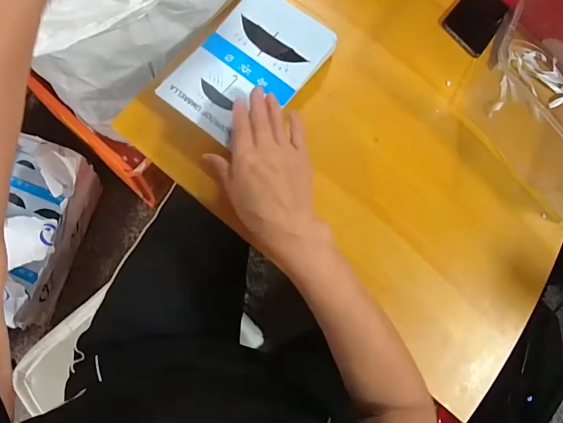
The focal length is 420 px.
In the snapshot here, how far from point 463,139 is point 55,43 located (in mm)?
509

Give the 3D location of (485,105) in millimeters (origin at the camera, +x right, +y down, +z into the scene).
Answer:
(301, -144, 547)

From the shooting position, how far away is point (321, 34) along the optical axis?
0.477m

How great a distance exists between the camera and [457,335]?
1.655 feet

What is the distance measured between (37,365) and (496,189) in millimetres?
732

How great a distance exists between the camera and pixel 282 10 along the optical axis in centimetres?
47.8

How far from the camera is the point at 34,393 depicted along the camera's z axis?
1.816 feet

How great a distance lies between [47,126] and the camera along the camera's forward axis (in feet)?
3.202

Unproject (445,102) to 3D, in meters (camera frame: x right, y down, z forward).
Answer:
(0.232, -0.142, 0.541)

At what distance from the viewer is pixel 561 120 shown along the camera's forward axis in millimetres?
581

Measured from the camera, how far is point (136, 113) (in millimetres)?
475

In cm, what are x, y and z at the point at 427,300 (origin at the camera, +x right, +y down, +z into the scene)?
(18.9, 11.1, 50.7)

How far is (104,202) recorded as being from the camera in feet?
3.183

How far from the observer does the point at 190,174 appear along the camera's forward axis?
0.484 m
